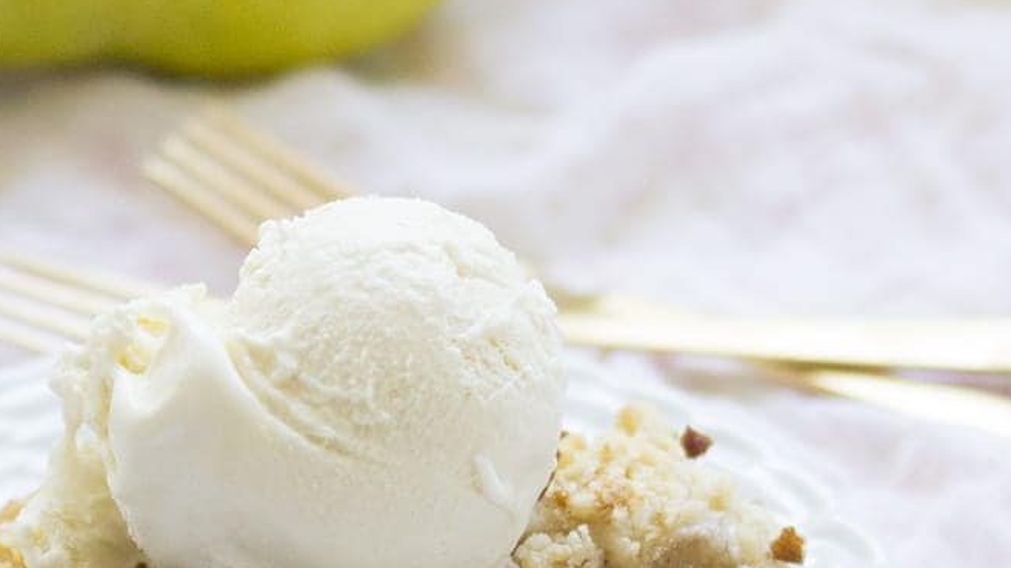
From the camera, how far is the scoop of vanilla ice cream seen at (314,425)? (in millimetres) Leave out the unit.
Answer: 574
